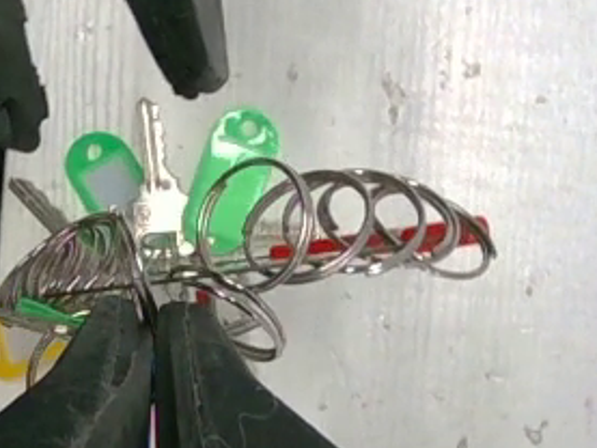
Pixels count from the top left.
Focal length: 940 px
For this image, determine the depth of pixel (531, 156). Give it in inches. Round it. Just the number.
12
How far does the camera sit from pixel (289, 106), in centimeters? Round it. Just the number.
31
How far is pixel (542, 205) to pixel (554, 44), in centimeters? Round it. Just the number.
5
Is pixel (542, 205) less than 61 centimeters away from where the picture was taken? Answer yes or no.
Yes
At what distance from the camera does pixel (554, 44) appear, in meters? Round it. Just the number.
0.31
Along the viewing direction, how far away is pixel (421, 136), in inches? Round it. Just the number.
12
